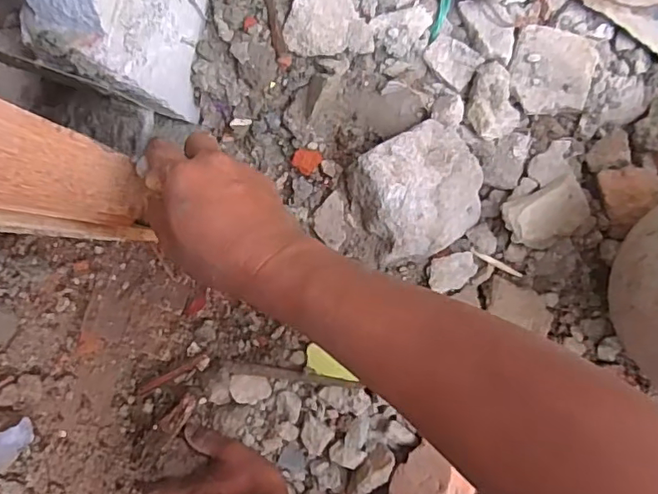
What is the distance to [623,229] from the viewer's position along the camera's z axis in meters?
0.51

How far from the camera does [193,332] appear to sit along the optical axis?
56.0cm

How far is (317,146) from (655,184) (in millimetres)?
304

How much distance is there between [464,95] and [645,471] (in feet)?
1.28

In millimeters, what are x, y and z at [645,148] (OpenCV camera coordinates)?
(280, -88, 508)

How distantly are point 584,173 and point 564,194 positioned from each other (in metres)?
0.05

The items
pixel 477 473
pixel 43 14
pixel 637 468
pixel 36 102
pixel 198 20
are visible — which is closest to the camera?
pixel 637 468

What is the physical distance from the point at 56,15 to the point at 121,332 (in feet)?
1.08

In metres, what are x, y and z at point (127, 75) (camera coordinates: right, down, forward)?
(-0.153, -0.129, 0.403)

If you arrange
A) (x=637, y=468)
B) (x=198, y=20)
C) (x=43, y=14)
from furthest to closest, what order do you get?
(x=198, y=20) > (x=43, y=14) > (x=637, y=468)

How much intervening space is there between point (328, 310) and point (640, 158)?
1.253 feet

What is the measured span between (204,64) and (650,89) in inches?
16.46

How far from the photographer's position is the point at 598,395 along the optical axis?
0.22 metres

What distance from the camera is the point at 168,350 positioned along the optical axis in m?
0.56

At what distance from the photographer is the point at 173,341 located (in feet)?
1.86

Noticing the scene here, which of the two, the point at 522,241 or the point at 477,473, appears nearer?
the point at 477,473

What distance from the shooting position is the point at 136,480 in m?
0.56

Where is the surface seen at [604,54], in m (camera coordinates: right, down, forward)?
(0.251, -0.178, 0.520)

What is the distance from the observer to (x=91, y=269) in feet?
1.90

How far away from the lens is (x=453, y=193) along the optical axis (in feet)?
1.59

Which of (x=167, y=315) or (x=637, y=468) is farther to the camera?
(x=167, y=315)

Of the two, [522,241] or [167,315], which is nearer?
[522,241]

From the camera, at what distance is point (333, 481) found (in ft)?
1.72
